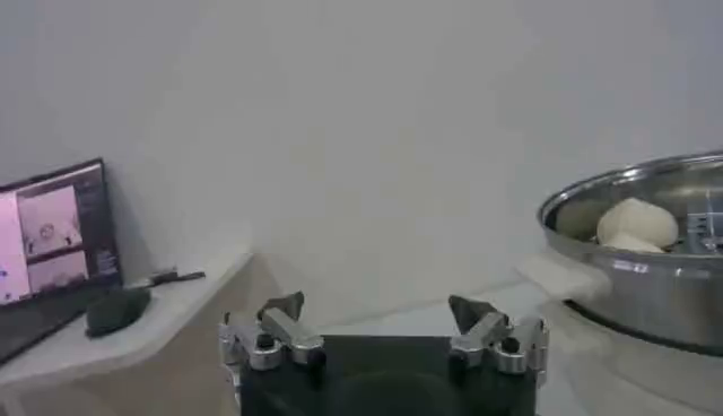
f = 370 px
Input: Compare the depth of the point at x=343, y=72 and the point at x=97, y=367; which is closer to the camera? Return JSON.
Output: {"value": "point at x=97, y=367"}
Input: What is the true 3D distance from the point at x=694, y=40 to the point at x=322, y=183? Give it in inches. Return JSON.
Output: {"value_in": 25.4}
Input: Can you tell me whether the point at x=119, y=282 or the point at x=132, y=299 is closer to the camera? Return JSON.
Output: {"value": "point at x=132, y=299"}
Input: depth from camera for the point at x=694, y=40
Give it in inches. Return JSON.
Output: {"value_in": 23.0}
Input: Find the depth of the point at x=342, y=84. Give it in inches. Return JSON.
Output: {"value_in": 26.1}
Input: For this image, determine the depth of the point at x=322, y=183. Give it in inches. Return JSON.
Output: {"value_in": 27.7}
